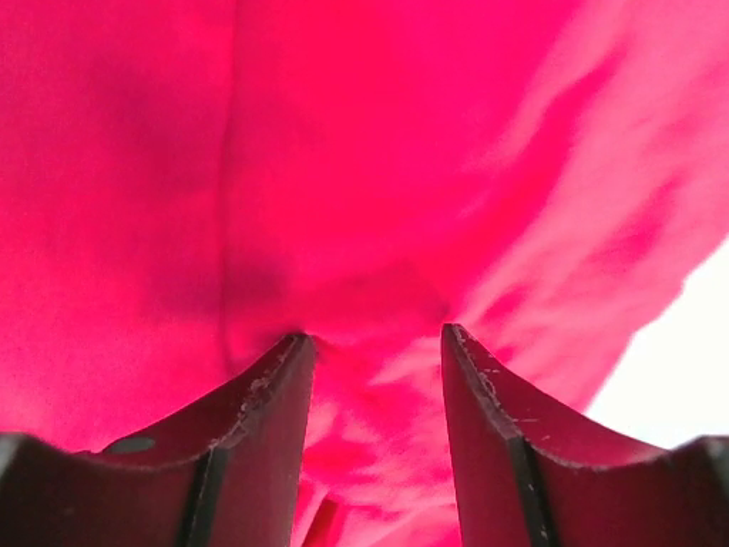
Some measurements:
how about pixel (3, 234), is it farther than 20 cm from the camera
no
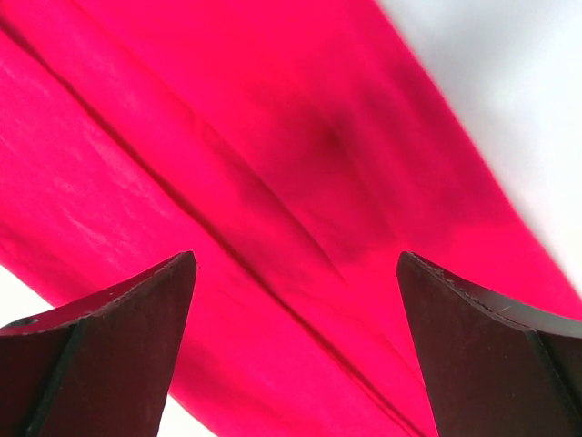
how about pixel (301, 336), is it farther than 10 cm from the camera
yes
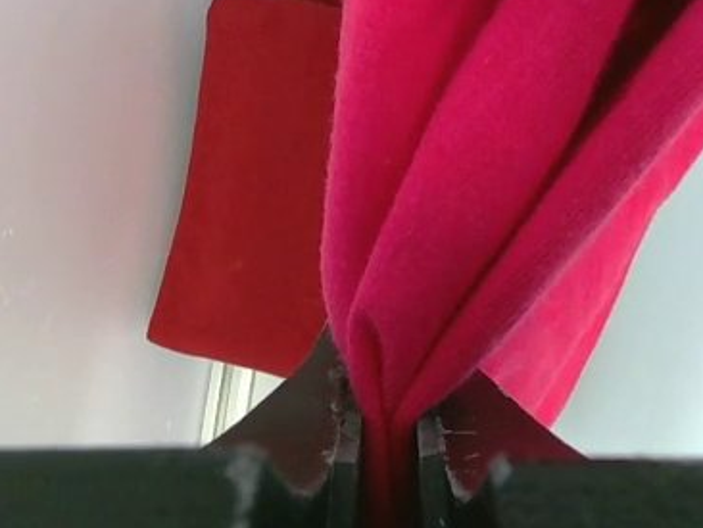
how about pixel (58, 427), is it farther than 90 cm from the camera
no
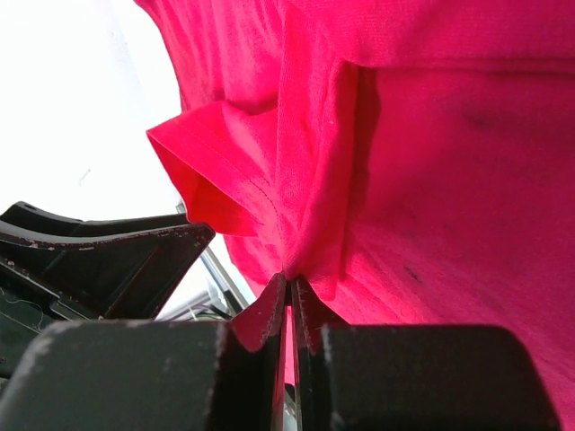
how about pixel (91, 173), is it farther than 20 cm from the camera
yes
